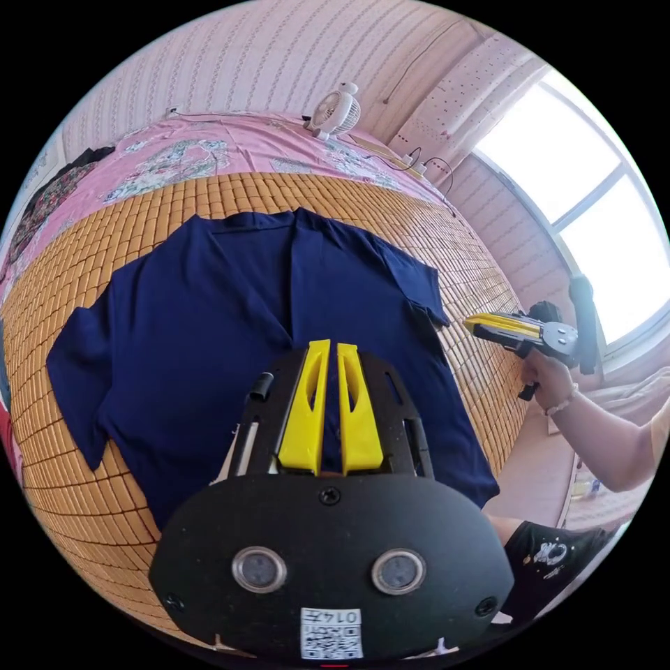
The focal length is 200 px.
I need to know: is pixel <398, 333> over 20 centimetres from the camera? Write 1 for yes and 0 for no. 1
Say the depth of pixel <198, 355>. 23.2 centimetres
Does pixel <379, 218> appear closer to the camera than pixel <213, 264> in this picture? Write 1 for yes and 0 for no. 0
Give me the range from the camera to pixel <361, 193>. 57.0 centimetres
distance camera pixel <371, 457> 6.2 centimetres
